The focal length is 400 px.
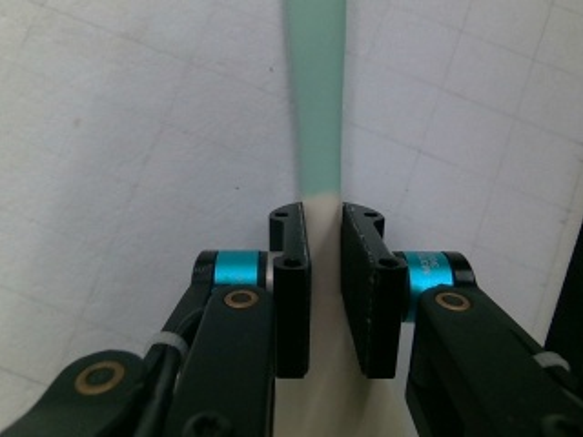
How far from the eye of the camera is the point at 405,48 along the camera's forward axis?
119mm

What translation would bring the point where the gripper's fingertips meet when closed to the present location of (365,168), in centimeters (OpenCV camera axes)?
(1.4, -2.2, 0.1)

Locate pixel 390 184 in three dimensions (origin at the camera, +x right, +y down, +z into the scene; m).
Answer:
(0.029, -0.010, 0.115)

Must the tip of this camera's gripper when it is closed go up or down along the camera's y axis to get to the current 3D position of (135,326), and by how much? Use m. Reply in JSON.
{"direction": "down", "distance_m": 0.022}

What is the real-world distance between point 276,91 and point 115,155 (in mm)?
50

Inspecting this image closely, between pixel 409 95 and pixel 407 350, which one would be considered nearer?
pixel 407 350

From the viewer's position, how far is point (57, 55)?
4.49 inches

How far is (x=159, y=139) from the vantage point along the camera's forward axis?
113 mm

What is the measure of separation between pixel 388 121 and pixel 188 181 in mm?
61

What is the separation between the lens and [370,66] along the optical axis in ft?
0.388

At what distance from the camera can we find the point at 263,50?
0.117 meters

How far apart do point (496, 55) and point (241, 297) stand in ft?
0.355

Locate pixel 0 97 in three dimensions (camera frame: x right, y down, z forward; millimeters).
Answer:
(-84, -35, 112)

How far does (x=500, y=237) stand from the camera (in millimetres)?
115

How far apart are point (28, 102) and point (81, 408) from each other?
100 millimetres

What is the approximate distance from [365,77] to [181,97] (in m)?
0.055

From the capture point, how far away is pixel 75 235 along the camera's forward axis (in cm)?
10.9

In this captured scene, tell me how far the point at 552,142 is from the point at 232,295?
10.8 centimetres

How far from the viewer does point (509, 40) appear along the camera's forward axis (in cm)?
12.1

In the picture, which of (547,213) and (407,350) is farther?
(547,213)

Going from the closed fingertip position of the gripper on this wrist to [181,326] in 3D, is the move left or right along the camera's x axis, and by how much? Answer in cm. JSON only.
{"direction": "left", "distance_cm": 2.6}

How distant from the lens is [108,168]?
112 millimetres

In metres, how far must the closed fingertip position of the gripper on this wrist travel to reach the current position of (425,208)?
0.033

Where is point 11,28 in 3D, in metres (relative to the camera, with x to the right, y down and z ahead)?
(-0.083, -0.056, 0.114)
